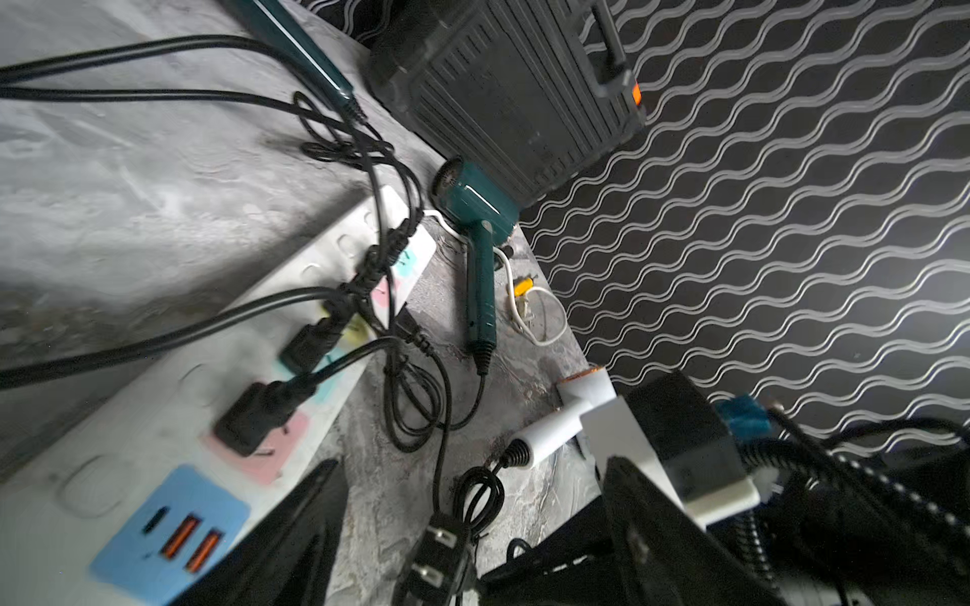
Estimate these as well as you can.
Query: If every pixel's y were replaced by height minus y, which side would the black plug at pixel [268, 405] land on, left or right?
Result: left
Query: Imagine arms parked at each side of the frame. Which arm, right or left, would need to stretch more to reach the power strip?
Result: right
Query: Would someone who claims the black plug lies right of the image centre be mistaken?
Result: yes
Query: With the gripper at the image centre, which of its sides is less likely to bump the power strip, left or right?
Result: right
